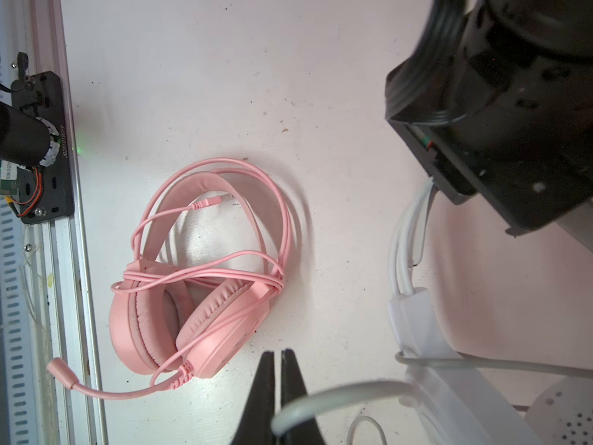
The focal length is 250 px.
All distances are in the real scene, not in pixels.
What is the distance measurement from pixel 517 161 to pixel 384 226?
0.638 feet

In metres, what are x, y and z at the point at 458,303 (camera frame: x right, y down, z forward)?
(0.187, 0.088, 0.304)

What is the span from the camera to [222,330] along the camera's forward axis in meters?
0.212

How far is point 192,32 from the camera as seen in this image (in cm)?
34.1

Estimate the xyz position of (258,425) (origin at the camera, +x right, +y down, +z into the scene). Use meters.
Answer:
(-0.009, 0.046, 0.061)

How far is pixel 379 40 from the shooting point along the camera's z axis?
333 mm

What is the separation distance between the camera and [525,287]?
304 millimetres

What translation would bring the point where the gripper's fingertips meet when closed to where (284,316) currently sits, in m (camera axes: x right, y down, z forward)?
(-0.008, 0.058, 0.213)

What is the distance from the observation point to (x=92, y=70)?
13.43 inches

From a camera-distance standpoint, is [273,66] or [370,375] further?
[273,66]

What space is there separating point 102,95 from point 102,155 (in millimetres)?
83

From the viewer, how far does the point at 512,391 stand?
0.970ft

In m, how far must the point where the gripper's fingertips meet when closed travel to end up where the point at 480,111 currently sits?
0.119

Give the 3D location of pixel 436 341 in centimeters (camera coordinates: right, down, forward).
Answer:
(8.3, 6.7, 15.6)

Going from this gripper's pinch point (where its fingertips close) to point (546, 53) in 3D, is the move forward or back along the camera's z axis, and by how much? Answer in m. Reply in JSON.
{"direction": "back", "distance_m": 0.021}

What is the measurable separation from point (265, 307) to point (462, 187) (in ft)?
0.617

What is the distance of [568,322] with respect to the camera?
30.1 centimetres

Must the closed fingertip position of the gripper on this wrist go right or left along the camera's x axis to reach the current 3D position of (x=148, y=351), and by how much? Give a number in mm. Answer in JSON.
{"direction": "left", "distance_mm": 126}

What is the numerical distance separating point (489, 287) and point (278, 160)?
11.30 inches

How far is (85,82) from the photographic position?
34.0 centimetres

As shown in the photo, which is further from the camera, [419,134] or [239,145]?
[239,145]

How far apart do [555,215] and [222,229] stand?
290mm

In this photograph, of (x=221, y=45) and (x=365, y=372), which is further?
(x=221, y=45)

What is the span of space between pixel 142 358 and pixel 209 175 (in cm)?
17.9

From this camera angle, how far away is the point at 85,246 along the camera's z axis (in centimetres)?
32.1
